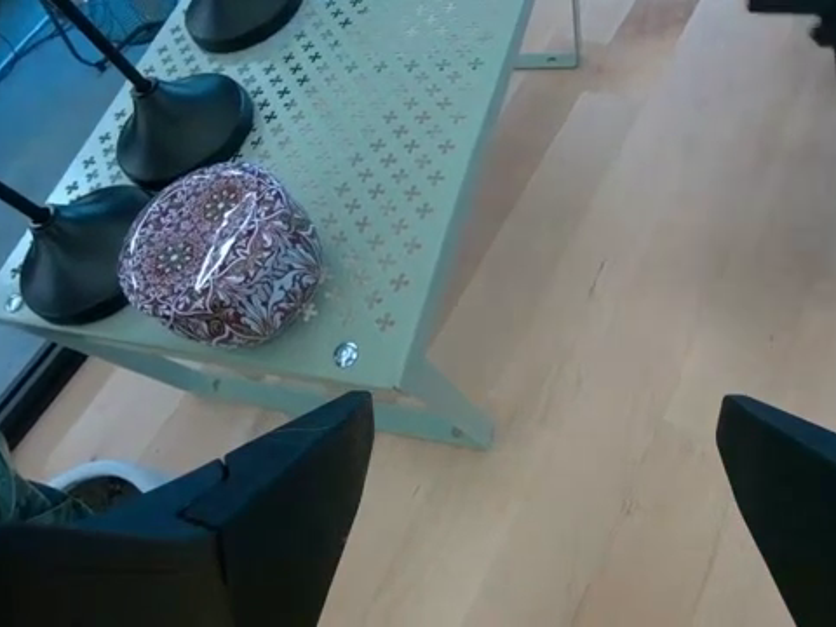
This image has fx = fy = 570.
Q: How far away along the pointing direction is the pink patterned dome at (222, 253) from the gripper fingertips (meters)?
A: 0.079
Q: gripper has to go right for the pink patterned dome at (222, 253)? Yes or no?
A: No.
